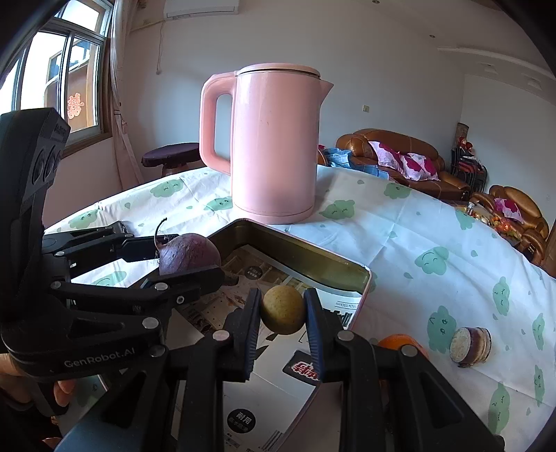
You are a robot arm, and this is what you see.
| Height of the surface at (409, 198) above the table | 50 mm. |
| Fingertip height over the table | 55 mm. |
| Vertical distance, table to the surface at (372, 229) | 0 mm. |
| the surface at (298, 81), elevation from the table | 199 mm. |
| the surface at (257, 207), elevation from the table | 19 mm. |
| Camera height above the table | 159 mm. |
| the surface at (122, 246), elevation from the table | 76 mm. |
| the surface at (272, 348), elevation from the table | 0 mm. |
